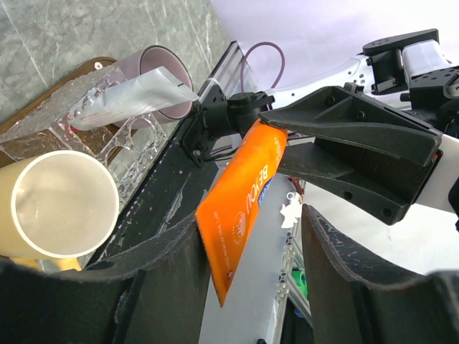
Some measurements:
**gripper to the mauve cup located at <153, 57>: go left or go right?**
left

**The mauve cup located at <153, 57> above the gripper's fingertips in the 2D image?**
yes

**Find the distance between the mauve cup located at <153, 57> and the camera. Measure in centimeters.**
~36.4cm

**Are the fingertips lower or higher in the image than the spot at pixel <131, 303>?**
higher

